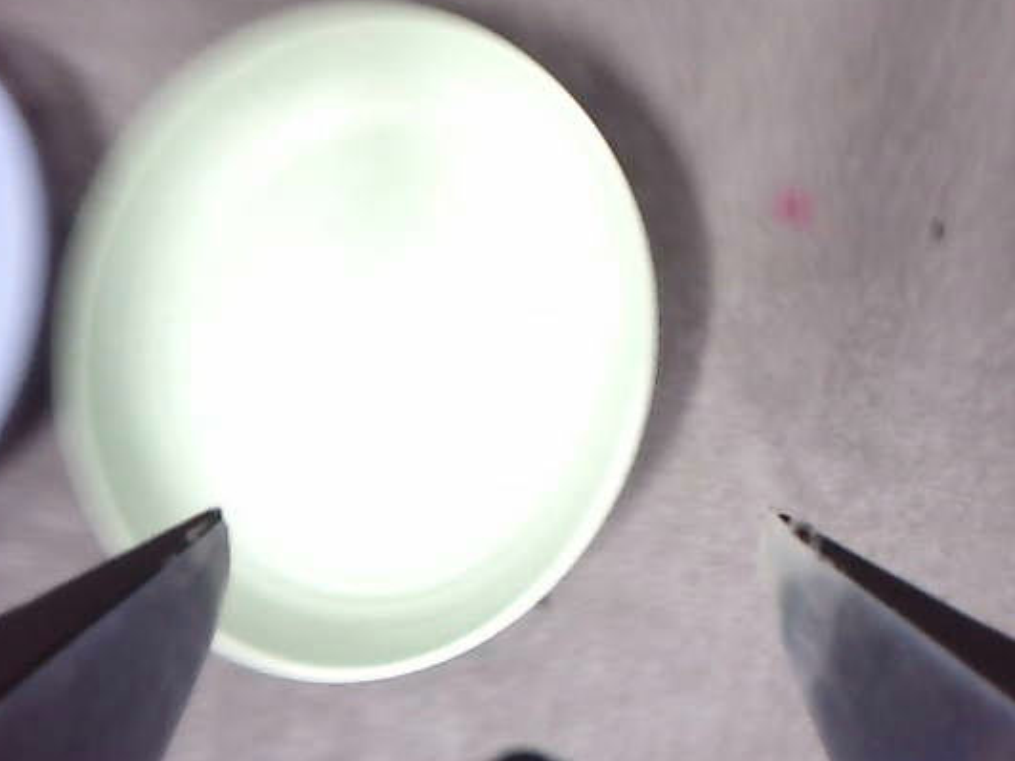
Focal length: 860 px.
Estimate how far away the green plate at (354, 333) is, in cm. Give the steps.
Physical span ≈ 21.0 cm
Opposite edges: (313, 680), (401, 1)
Span in the image = √((401 − 313)² + (680 − 1)²) = 685 px
Depth = focal length × physical span / span in the image = 860 × 21.0 / 685 = 26.4 cm
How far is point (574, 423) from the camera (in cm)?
25.6
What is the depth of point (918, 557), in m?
0.222
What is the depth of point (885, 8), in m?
0.234
